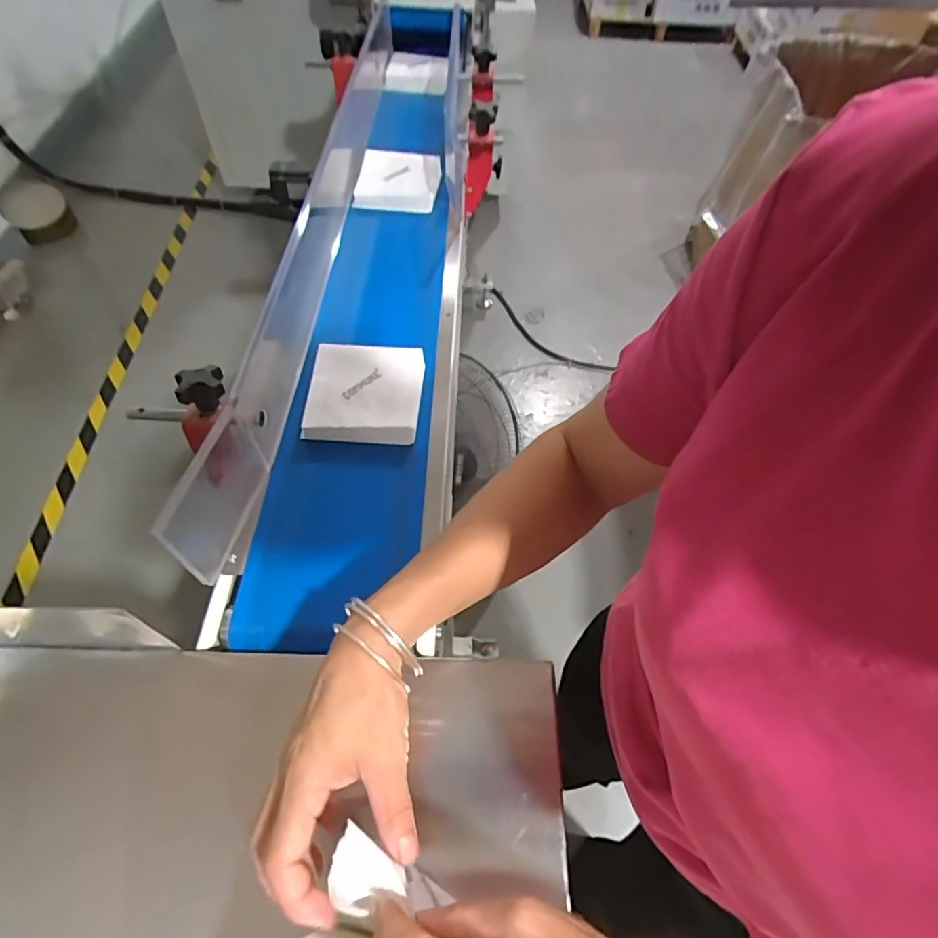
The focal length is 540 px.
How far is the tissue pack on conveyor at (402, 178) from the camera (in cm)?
83.8
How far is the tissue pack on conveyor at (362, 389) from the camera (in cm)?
59.1
